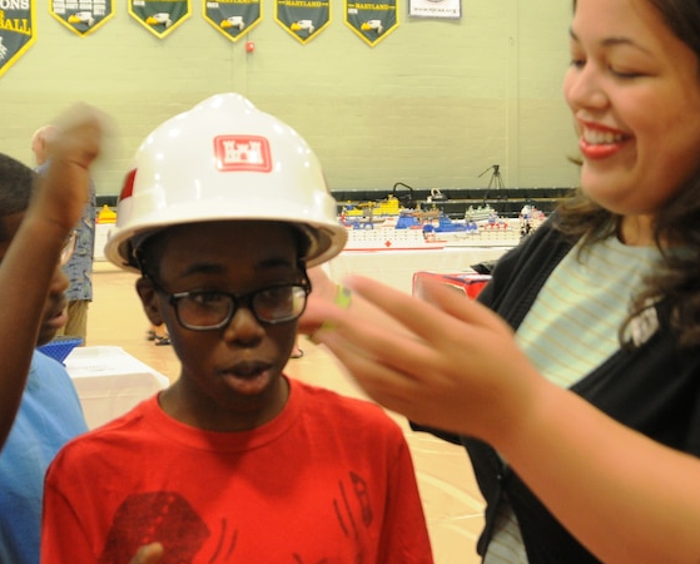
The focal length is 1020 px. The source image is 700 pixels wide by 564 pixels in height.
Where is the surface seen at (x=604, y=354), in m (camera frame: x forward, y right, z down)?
(1.09, 0.27, 0.08)

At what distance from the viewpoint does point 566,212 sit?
127cm

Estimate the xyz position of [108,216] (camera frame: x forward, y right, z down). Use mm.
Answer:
(13509, -3168, -858)

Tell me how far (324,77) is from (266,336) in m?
16.4

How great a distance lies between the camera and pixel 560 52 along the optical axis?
1844 cm

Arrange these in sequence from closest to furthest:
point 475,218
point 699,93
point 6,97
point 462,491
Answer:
point 699,93 → point 462,491 → point 475,218 → point 6,97

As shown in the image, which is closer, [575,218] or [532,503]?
[532,503]

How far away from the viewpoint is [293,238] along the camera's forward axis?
3.84ft

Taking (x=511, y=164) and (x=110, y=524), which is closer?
(x=110, y=524)

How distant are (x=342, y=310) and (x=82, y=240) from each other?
5.60m

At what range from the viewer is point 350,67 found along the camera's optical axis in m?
17.2

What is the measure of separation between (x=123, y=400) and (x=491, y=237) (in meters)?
6.55

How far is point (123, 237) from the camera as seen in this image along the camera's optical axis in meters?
1.14

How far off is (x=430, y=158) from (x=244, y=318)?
17.0m

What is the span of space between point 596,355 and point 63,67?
1578cm

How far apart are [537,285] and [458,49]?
56.6ft

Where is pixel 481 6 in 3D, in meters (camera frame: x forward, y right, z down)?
(18.08, 2.32, -4.84)

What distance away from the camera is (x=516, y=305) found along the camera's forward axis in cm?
127

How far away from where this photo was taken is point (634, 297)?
103 centimetres

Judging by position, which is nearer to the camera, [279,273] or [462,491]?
[279,273]

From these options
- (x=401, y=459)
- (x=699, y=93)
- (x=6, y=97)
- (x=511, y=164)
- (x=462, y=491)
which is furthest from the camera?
(x=511, y=164)

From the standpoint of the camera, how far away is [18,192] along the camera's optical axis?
1.32 meters

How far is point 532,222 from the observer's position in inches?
434
